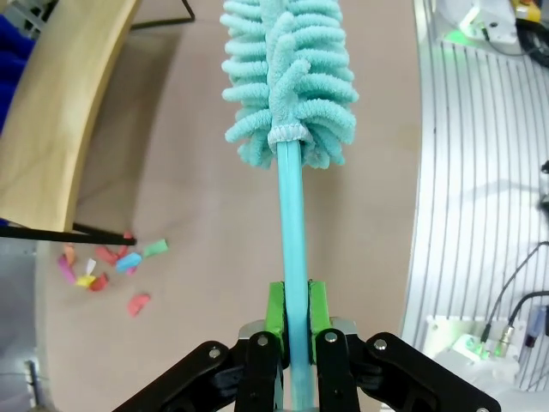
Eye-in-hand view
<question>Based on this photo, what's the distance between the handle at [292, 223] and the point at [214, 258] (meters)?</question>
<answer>approximately 0.318 meters</answer>
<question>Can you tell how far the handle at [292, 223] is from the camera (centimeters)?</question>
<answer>approximately 12.6 centimeters</answer>
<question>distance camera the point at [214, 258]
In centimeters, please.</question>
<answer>approximately 42.4 centimeters</answer>
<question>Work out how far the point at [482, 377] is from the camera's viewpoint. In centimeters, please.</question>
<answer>approximately 35.6 centimeters</answer>
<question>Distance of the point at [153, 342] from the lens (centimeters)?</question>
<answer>approximately 42.0 centimeters</answer>
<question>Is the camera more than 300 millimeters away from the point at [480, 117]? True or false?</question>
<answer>true</answer>
